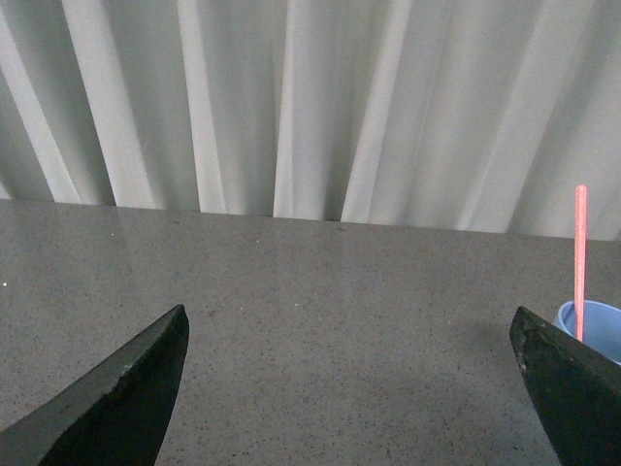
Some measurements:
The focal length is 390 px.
Query: If the gripper were to line up with the light blue plastic cup, would it shift left or right?
Options: right | left
Result: right
Query: What's the distance from my viewpoint to the light blue plastic cup?
Options: 36.7cm | 73.9cm | 18.2cm
Result: 36.7cm
